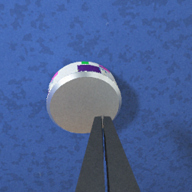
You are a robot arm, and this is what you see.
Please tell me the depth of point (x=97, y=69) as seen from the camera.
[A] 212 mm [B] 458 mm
A
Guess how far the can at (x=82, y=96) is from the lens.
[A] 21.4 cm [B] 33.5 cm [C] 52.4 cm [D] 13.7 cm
A
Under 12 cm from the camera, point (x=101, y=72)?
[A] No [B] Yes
A
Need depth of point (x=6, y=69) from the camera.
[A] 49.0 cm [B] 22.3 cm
B
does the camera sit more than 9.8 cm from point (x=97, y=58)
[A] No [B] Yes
B
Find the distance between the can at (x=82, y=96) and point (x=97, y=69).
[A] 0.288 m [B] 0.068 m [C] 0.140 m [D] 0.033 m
D
